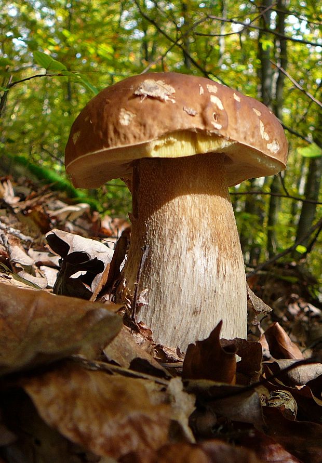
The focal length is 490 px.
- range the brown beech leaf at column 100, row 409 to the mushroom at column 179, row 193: 14.2 centimetres.
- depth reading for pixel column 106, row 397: 17.4 centimetres.
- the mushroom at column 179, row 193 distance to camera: 27.9 centimetres.
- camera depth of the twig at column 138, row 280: 25.9 centimetres.
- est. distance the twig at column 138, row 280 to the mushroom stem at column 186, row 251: 3.3 centimetres.
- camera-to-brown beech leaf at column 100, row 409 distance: 16.9 centimetres.
